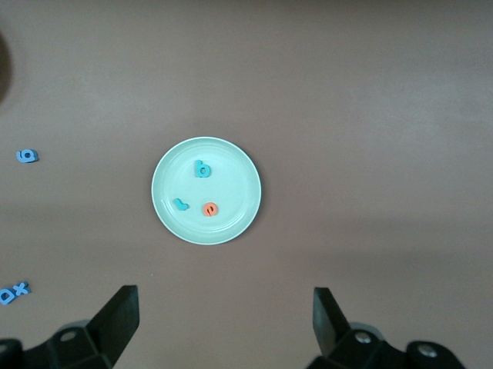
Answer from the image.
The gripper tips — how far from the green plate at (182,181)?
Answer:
16.3 inches
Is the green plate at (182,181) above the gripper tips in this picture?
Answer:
yes
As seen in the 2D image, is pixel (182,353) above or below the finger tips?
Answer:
below
